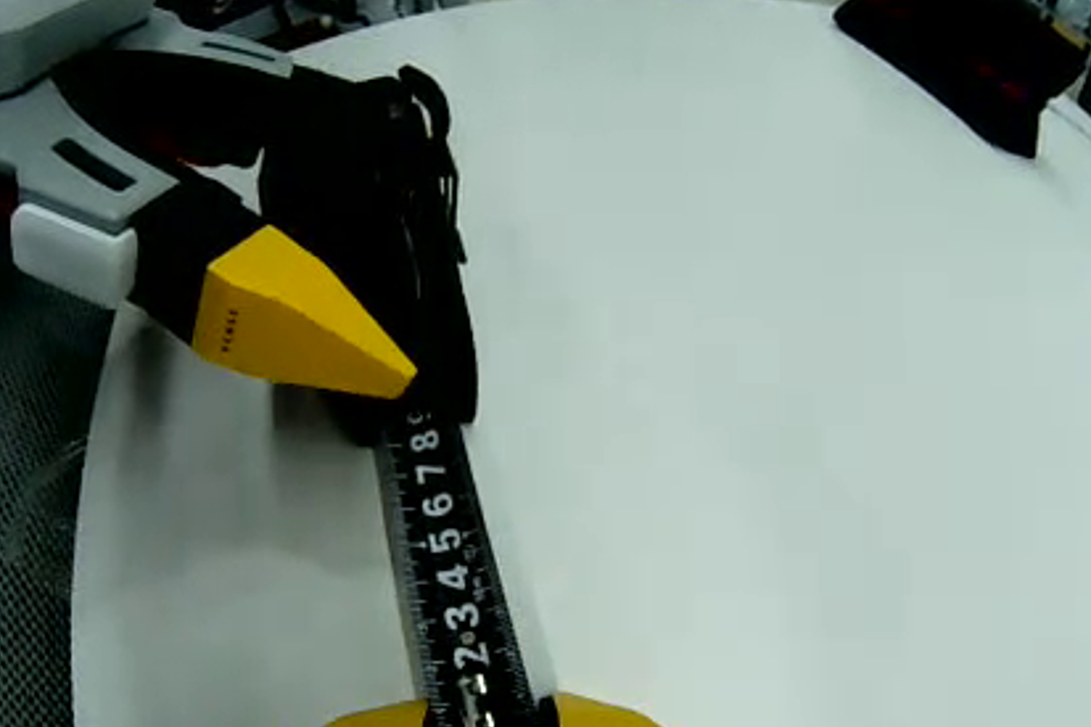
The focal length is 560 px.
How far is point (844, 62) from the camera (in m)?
0.271
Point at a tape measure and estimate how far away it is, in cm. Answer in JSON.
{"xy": [463, 641], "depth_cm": 11.2}
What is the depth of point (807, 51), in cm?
27.8
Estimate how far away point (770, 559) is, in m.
0.132
